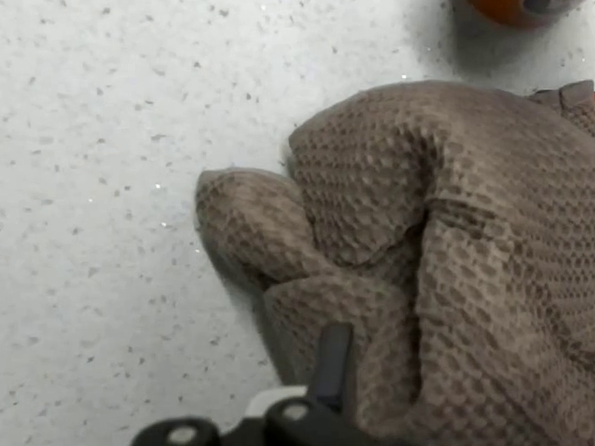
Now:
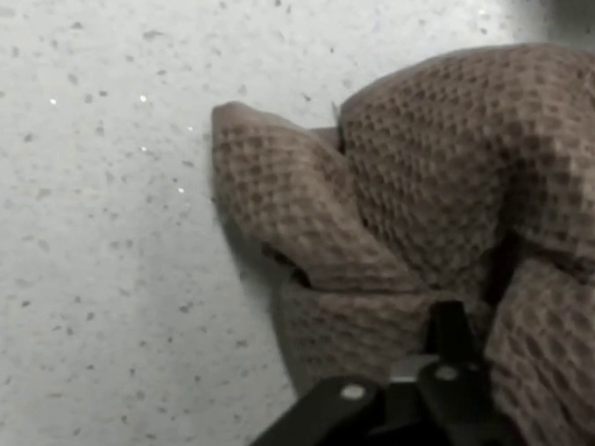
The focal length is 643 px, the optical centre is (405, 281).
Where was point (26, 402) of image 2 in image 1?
[103, 435]
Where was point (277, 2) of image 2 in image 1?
[248, 96]
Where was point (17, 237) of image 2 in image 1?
[78, 307]
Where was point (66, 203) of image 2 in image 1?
[111, 275]
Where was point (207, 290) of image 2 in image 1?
[229, 324]
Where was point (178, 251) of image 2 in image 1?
[202, 297]
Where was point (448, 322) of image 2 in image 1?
moved
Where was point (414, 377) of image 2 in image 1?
on the gripper
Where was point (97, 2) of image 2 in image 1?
[113, 120]
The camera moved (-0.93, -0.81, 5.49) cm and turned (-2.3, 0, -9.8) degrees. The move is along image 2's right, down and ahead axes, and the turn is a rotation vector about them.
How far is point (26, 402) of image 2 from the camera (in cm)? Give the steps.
In image 1: (103, 435)
Lens distortion: small
With the camera's turn undone = (103, 435) rotated by (2.3, 0, 9.8) degrees = (86, 355)
Parallax in x = 86 - 26 = 60 px
Pixels from centre = 86 - 405 = -319 px
Depth = (focal length * move right - pixels from centre * move ahead) / parallax = (643 * (-0.93) - (-319) * 5.49) / 60 = (-597.99 - (-1751.31)) / 60 = 1153.32 / 60 = 19.2 cm
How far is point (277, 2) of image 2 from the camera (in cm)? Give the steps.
In image 1: (248, 96)
Lens distortion: small
With the camera's turn undone = (248, 96) rotated by (2.3, 0, 9.8) degrees = (282, 43)
Parallax in y = 43 - 2 = 41 px
Pixels from centre = 43 - 281 = -238 px
Depth = (focal length * move down - pixels from centre * move ahead) / parallax = (643 * (-0.81) - (-238) * 5.49) / 41 = (-520.83 - (-1306.62)) / 41 = 785.79 / 41 = 19.2 cm
